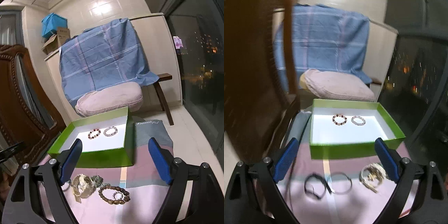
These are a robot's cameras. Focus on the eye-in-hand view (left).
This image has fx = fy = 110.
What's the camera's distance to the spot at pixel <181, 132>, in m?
0.775 meters
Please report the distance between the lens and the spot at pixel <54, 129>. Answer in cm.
42.9 centimeters
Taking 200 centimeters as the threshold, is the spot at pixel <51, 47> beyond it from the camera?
no
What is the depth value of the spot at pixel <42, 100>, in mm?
416 millimeters
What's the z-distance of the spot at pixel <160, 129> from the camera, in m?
0.334 meters
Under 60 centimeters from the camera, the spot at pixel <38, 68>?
no
